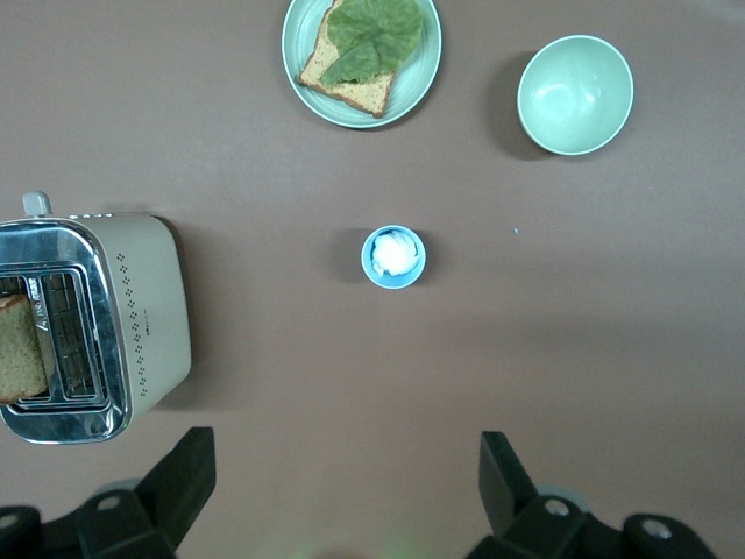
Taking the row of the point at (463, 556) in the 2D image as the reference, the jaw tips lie above it.
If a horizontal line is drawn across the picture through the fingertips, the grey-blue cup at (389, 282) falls above it.
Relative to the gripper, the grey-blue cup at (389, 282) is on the right.
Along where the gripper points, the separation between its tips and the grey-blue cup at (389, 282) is 0.407 m.
